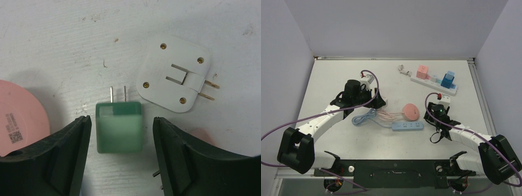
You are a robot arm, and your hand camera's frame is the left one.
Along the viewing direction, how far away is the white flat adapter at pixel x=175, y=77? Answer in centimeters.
16.3
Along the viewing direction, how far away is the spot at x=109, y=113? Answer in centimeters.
15.4
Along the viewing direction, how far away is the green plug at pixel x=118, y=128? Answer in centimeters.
15.3
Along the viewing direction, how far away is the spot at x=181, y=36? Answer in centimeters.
18.2
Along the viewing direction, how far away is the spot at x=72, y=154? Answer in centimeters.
9.7
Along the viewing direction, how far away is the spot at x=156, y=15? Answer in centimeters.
18.6
